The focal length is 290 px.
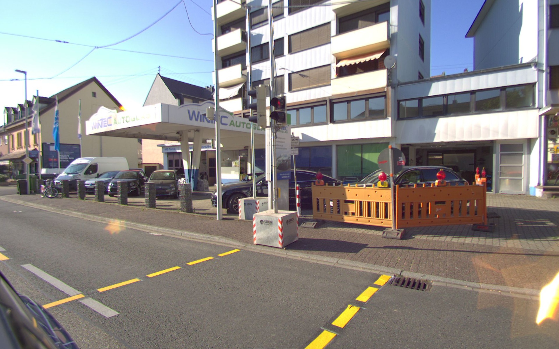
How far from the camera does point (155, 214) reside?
1004 cm

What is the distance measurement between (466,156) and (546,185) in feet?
35.4

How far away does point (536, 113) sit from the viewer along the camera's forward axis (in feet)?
42.7

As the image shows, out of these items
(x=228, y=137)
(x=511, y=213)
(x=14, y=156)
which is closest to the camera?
(x=511, y=213)

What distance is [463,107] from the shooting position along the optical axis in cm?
1943

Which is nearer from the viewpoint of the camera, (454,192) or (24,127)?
(454,192)

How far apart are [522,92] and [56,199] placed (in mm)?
25730

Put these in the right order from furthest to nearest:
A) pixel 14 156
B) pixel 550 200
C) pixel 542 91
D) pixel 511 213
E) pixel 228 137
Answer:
pixel 14 156, pixel 228 137, pixel 542 91, pixel 550 200, pixel 511 213

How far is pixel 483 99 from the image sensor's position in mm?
18726

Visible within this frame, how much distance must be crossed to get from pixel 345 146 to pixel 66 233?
597 inches

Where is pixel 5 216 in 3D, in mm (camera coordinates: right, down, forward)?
(-9941, 1547, 10730)

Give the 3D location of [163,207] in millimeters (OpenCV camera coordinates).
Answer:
(-4648, 1374, 12108)

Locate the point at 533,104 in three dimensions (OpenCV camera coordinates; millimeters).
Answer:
(11820, -3077, 13272)

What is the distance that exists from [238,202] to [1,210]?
11113 millimetres

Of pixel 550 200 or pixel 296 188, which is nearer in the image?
pixel 296 188

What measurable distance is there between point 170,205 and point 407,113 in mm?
15438

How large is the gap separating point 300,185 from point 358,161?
1016 cm

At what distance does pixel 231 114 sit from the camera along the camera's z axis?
16.1m

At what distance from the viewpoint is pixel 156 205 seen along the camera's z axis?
12.2m

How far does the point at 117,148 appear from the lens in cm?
3962

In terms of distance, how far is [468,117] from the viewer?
1453 cm

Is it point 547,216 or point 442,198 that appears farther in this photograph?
point 547,216

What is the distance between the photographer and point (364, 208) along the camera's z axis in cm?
699
